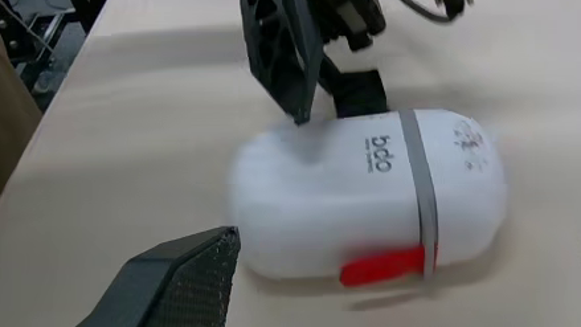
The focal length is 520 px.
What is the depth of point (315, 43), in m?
0.203
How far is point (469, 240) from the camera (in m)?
0.198
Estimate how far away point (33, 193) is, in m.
0.263
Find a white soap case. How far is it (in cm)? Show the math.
Location: (365, 199)
Endpoints: (230, 199), (506, 188)
Size in pixels = √((506 - 230)² + (199 - 188)²) = 276 px
True size ≈ 11.0 cm
Distance from the camera = focal length × true size / size in pixels = 520 × 11.0 / 276 = 20.7 cm
